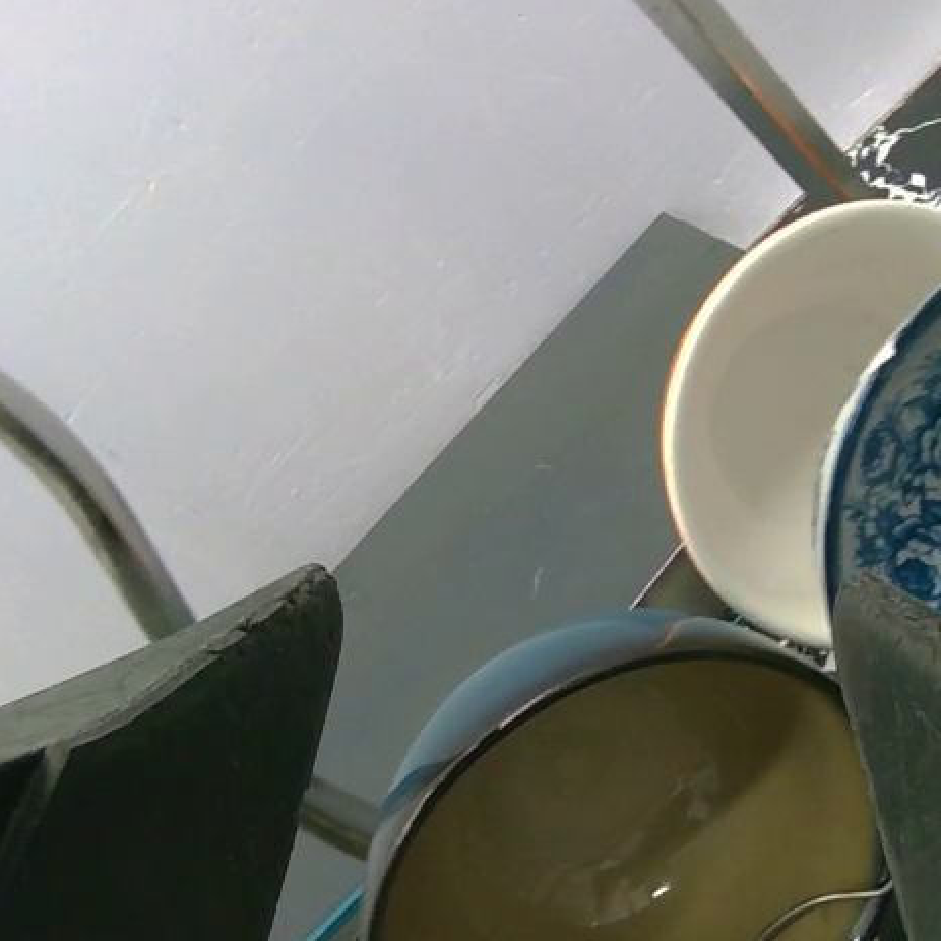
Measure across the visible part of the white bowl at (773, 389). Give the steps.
True size: about 10.5 cm
Opposite edges: (714, 592), (874, 201)
Size in the image = sqrt((874 - 714)^2 + (592 - 201)^2) = 422 px
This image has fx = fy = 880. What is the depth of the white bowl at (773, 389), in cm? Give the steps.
Distance from the camera = focal length * true size / size in the image = 880 * 10.5 / 422 = 21.9 cm
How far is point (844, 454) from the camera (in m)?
0.176
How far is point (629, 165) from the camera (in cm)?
56.0
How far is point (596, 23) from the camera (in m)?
0.518
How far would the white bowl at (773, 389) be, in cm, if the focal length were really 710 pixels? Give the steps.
Distance from the camera = focal length * true size / size in the image = 710 * 10.5 / 422 = 17.7 cm
